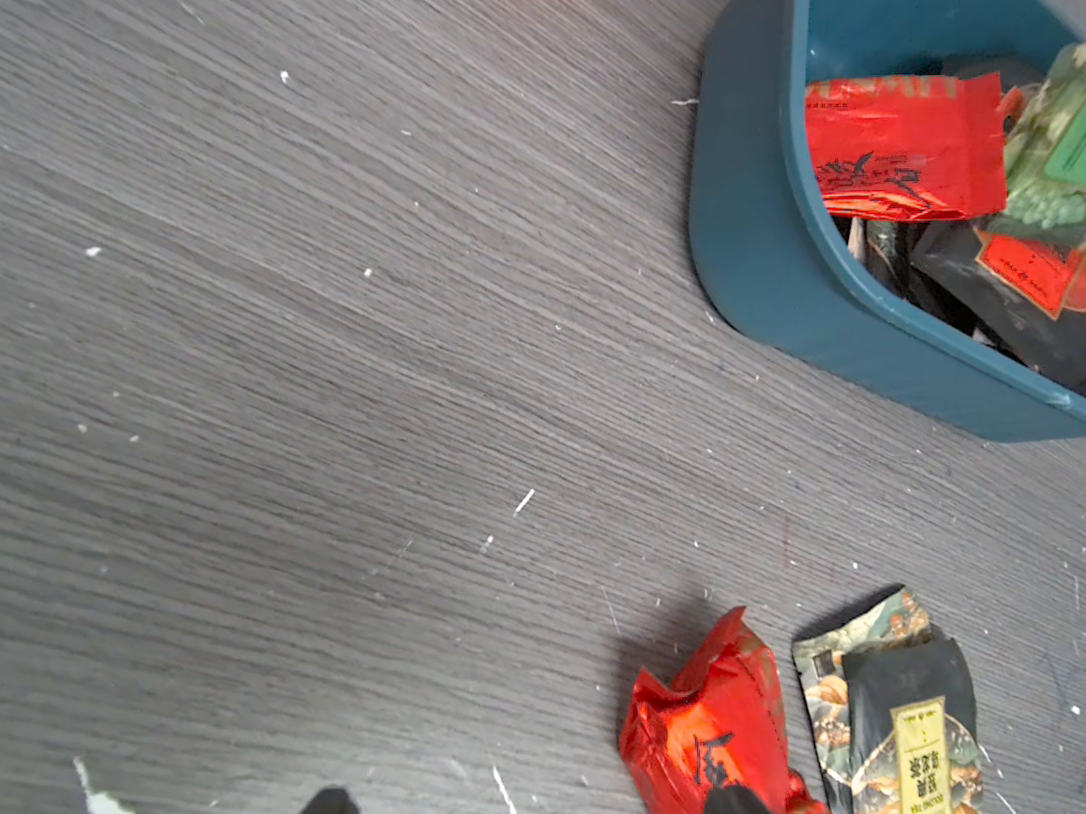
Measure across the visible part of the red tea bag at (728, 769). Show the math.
Actual span ≈ 4.7 cm
Opposite edges: (648, 808), (787, 741)
Span in the image = sqrt((787 - 648)^2 + (808 - 741)^2) = 154 px
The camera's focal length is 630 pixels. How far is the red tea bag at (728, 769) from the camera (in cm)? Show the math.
Depth = focal length * actual span / span in the image = 630 * 4.7 / 154 = 19.2 cm
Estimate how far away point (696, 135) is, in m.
0.245
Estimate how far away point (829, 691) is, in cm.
24.2
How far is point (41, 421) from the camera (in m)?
0.148
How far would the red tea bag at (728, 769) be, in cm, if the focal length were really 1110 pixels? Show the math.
Depth = focal length * actual span / span in the image = 1110 * 4.7 / 154 = 33.9 cm
